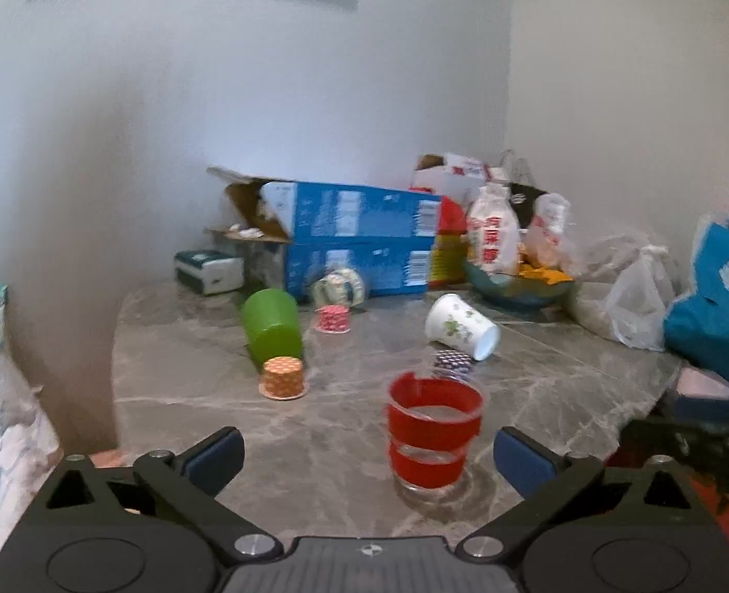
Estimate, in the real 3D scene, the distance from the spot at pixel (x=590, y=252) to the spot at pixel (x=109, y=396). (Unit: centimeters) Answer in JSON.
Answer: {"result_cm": 110}
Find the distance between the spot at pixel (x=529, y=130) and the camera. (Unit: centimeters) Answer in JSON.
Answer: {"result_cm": 110}
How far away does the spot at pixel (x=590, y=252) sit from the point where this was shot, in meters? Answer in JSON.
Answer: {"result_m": 0.72}
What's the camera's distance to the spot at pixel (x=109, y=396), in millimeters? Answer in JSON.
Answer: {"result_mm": 710}
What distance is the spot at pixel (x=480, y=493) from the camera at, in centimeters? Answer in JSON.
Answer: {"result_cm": 25}
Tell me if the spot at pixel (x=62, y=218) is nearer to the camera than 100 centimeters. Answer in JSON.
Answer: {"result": true}
